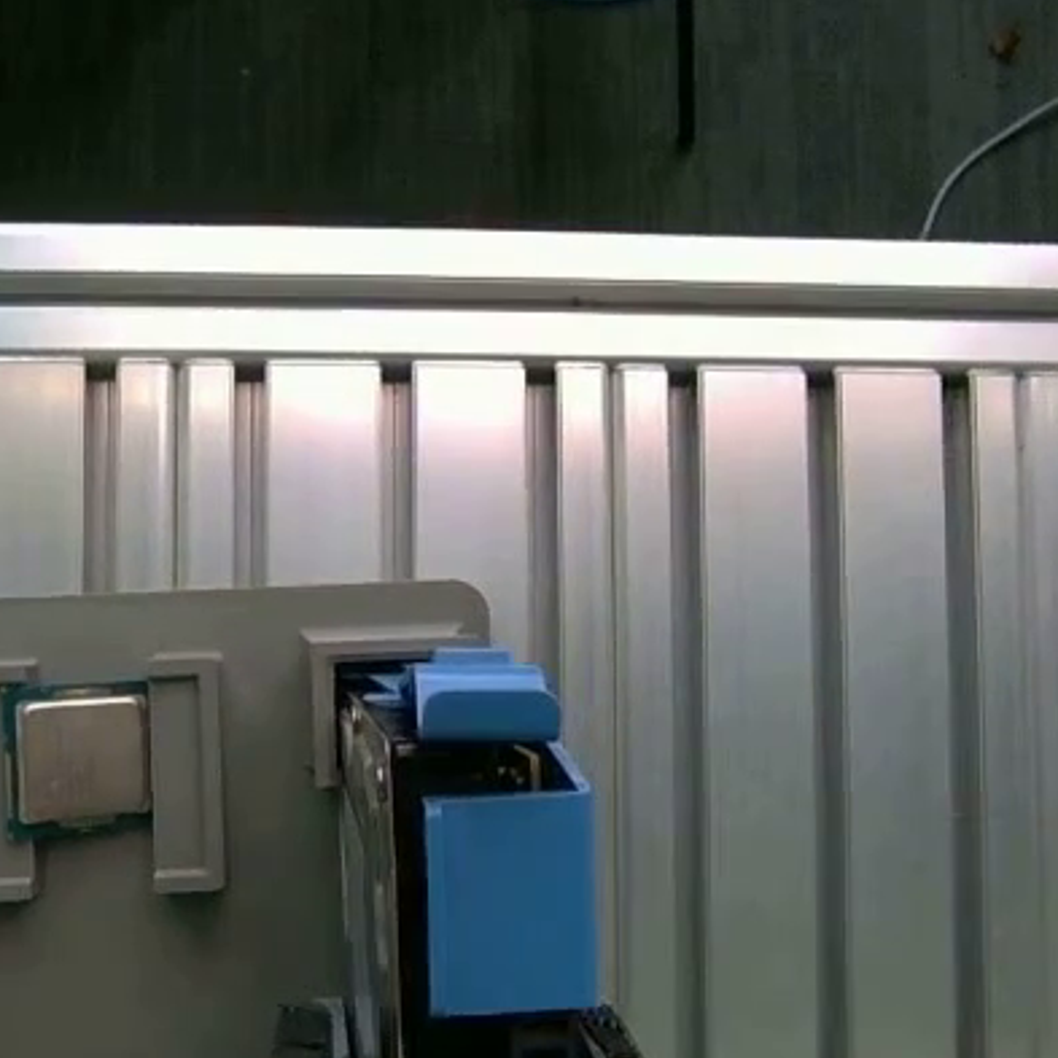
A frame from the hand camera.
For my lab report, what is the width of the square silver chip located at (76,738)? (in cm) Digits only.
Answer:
3.1
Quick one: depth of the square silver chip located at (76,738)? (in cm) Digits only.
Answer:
25.9
